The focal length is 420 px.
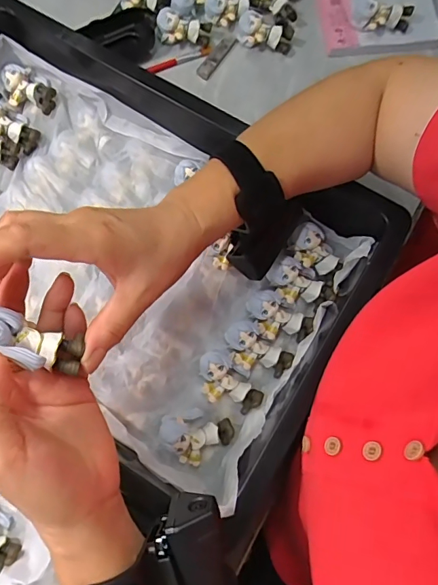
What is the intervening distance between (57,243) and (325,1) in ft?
1.528

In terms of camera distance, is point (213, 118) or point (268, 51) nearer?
point (213, 118)

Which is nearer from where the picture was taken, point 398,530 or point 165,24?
point 398,530

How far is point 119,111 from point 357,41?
277 millimetres

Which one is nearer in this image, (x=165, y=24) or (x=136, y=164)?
(x=136, y=164)

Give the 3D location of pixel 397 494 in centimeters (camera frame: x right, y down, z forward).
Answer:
(9.5, 10.9, 22.5)

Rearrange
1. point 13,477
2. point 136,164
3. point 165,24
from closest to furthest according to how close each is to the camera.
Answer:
point 13,477 < point 136,164 < point 165,24

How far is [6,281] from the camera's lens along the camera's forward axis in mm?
244

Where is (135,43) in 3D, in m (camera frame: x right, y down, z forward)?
(-0.100, -0.289, 0.515)

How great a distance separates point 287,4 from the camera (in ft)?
1.651

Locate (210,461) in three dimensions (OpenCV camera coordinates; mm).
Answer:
(-8, 147, 356)

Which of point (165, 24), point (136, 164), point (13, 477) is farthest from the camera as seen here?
point (165, 24)

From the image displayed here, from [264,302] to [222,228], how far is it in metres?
0.103

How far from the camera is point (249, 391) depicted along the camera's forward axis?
36.3 centimetres

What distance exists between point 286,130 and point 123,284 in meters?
0.171

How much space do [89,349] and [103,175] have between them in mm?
251

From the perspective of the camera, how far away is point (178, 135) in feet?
1.424

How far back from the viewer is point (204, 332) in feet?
1.295

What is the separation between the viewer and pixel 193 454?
0.346 meters

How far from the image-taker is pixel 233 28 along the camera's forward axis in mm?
518

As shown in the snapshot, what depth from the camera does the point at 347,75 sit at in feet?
1.110

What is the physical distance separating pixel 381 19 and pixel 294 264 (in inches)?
11.80

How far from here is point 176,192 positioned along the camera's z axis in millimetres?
297
